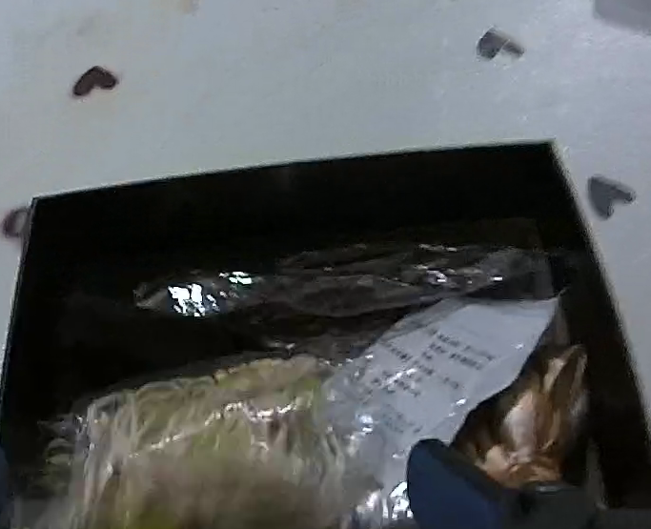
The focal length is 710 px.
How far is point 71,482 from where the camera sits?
19.7cm

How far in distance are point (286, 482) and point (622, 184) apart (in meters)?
0.231

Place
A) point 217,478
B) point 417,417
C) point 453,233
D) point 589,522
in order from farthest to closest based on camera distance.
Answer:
point 453,233, point 417,417, point 217,478, point 589,522

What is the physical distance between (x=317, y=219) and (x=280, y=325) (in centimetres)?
5.0

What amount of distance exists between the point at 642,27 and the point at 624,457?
0.975 ft

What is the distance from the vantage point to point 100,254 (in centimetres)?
27.1

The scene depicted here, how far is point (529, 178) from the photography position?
0.261 m

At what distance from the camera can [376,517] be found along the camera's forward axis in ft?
0.604

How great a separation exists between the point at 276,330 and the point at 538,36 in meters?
0.258

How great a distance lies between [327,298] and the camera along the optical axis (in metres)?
0.244

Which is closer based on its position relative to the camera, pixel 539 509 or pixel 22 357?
pixel 539 509

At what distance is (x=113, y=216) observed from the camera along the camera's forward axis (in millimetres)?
258

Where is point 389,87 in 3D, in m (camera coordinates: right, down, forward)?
(0.035, -0.093, 0.369)

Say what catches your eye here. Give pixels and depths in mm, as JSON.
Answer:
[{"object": "black box", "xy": [618, 375], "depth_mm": 208}, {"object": "crinkly plastic packets", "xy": [198, 470], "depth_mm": 187}]

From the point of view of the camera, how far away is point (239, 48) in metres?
0.394

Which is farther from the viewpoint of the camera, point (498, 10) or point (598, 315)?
point (498, 10)

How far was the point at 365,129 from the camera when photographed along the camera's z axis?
0.352m

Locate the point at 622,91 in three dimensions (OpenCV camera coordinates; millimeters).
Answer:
(167, -95, 362)
